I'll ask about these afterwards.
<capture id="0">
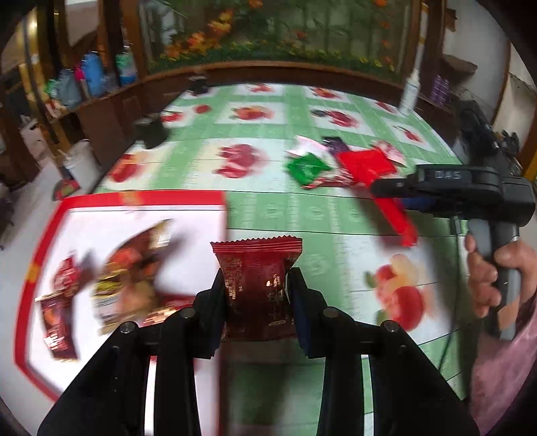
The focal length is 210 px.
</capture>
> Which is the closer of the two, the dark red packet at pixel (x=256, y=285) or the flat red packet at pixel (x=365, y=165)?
dark red packet
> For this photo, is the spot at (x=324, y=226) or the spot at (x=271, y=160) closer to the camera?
spot at (x=324, y=226)
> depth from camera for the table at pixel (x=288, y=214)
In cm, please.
23.8
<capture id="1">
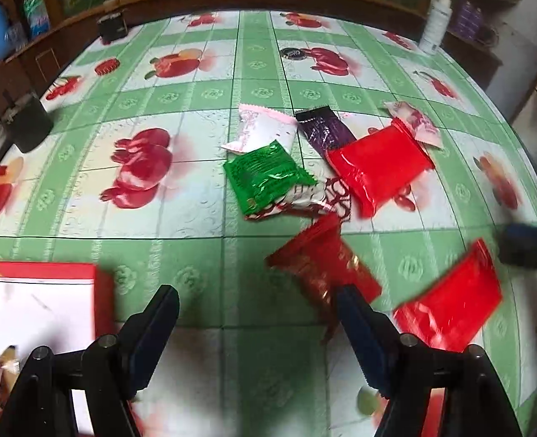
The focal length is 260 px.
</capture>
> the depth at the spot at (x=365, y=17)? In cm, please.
42.8
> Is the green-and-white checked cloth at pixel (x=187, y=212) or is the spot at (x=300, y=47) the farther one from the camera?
spot at (x=300, y=47)
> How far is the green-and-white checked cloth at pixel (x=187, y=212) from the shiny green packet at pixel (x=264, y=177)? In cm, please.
6.0
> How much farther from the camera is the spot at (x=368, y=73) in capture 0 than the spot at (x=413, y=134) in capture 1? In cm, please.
75.4
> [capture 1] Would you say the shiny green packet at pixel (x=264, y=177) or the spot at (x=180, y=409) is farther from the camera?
shiny green packet at pixel (x=264, y=177)
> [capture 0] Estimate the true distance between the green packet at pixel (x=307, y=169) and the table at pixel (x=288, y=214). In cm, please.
6.9
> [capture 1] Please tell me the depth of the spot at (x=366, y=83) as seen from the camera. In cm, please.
28.2
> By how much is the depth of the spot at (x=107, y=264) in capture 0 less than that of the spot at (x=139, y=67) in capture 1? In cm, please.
14.0
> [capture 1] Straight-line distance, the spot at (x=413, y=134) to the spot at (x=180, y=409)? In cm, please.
28.7
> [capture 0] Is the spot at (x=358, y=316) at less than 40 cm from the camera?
yes
